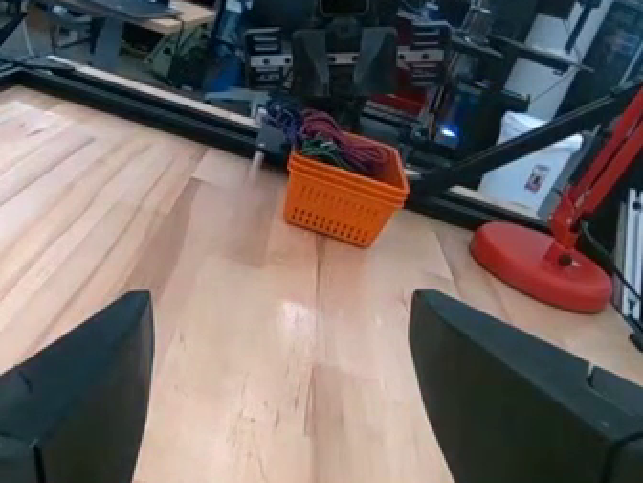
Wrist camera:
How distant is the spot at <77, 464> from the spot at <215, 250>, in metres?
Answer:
0.446 metres
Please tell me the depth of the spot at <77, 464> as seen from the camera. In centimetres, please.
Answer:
6.6 centimetres
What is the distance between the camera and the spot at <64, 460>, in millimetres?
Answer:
62 millimetres
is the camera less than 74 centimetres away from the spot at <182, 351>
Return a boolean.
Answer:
True
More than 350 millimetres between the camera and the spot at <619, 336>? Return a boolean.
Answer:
True
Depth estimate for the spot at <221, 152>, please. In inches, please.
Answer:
28.6 inches
